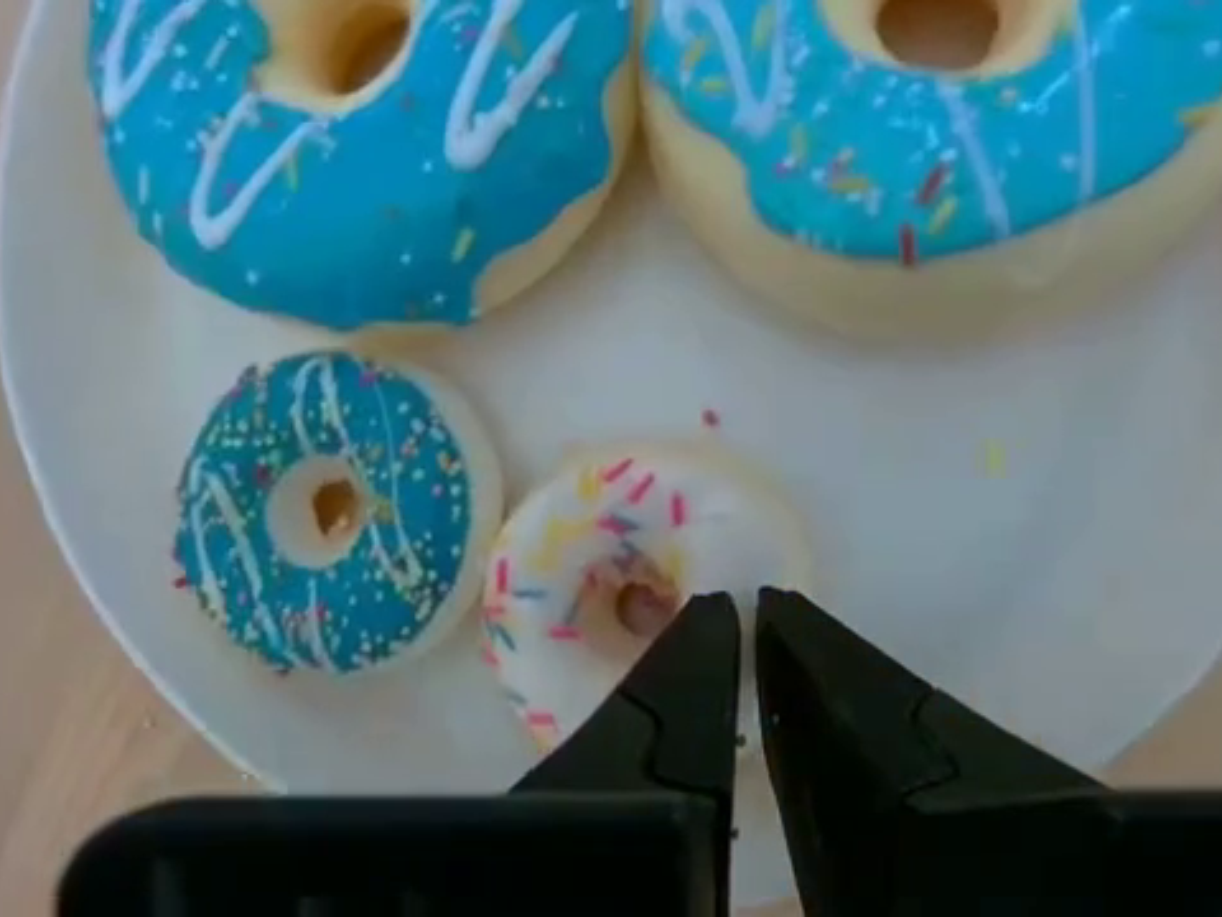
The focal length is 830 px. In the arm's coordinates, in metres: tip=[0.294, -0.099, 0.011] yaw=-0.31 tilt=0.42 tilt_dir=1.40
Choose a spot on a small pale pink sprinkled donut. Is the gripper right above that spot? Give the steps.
Small pale pink sprinkled donut: pixel (632, 551)
Going straight down, the gripper lands at: (735, 604)
Offset right in the picture ≈ -0.014 m
Offset up in the picture ≈ 0.008 m
Picture right, in the arm's axes = (cos(yaw), sin(yaw)) = (cos(-0.31), sin(-0.31)) = (0.952, -0.305)
Picture up, in the arm's axes = (-sin(yaw), cos(yaw)) = (0.305, 0.952)
Move = offset right · picture right + offset up · picture up = -0.014 · (0.952, -0.305) + 0.008 · (0.305, 0.952) = (-0.011, 0.012) m
Goal = tip + move = (0.294, -0.099) + (-0.011, 0.012) = (0.283, -0.087) m
Distance to move = √((-0.011)² + 0.012²) = 0.016 m
Lined up (within 0.02 m)? 0.016 < 0.02, so yes
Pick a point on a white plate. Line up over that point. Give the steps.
White plate: pixel (1062, 436)
Going straight down, the gripper lands at: (735, 604)
Offset right in the picture ≈ 0.045 m
Offset up in the picture ≈ 0.023 m
Picture right, in the arm's axes = (cos(yaw), sin(yaw)) = (cos(-0.31), sin(-0.31)) = (0.952, -0.305)
Picture up, in the arm's axes = (-sin(yaw), cos(yaw)) = (0.305, 0.952)
Move = offset right · picture right + offset up · picture up = 0.045 · (0.952, -0.305) + 0.023 · (0.305, 0.952) = (0.050, 0.008) m
Goal = tip + move = (0.294, -0.099) + (0.050, 0.008) = (0.344, -0.091) m
Distance to move = √(0.050² + 0.008²) = 0.051 m
Lined up to begin with (within 0.02 m)? 0.051 ≥ 0.02, so no
